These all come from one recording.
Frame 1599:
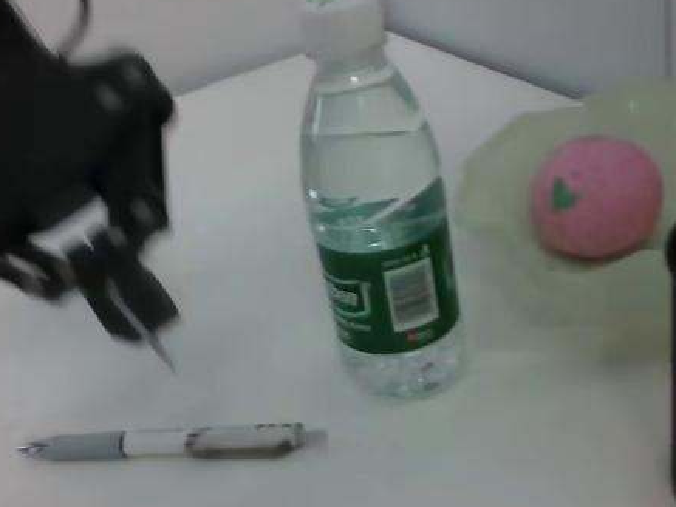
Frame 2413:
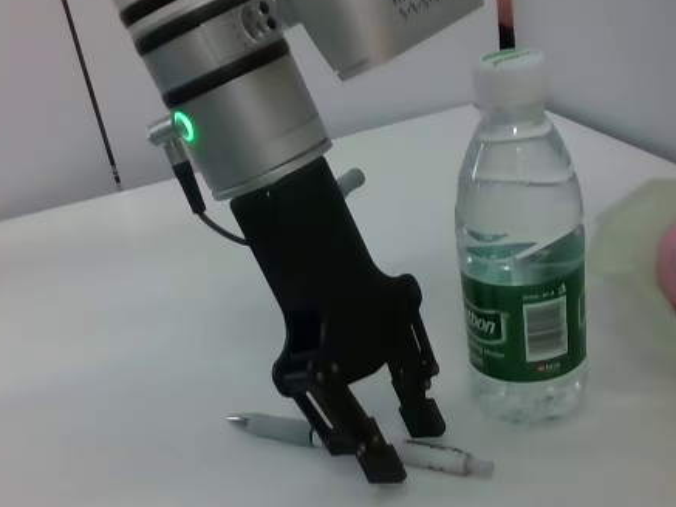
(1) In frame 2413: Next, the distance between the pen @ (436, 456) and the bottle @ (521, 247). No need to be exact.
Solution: 4 inches
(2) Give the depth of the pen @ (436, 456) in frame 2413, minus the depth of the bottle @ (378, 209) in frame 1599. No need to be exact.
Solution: 3 inches
